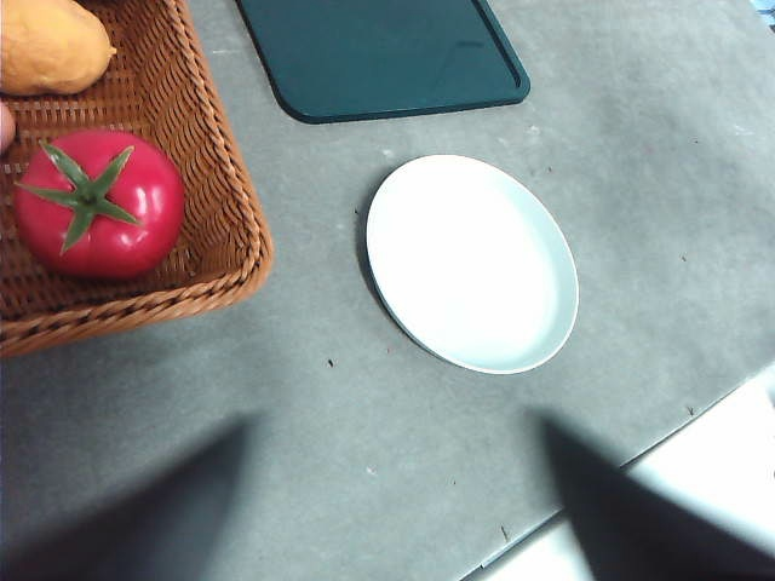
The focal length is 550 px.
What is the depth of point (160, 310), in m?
0.27
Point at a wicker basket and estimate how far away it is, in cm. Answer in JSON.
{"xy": [154, 93], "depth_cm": 36.0}
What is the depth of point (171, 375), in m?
0.32
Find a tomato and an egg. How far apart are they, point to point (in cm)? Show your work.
Tomato: pixel (98, 196), depth ≈ 26.3 cm
Egg: pixel (6, 120), depth ≈ 30.0 cm
Gap across the image ≈ 8.6 cm
Depth gap = 30.0 - 26.3 = 3.7 cm
Straight-line distance = sqrt(gap across the image^2 + depth gap^2) = sqrt(8.6^2 + 3.7^2) = 9.4 cm
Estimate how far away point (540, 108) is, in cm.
56.0
